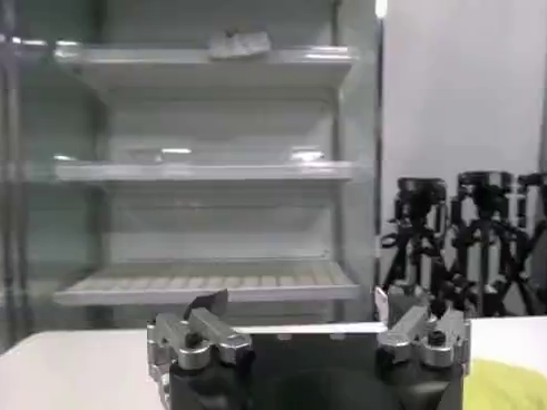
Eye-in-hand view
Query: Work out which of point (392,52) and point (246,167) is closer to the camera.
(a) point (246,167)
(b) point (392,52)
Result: a
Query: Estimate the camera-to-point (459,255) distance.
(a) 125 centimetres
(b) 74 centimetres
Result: a
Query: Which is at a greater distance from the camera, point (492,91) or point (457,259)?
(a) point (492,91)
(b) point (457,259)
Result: a
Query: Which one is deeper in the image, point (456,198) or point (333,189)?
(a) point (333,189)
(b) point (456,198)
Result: a
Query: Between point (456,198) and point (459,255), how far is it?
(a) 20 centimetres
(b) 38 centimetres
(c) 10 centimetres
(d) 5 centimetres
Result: a
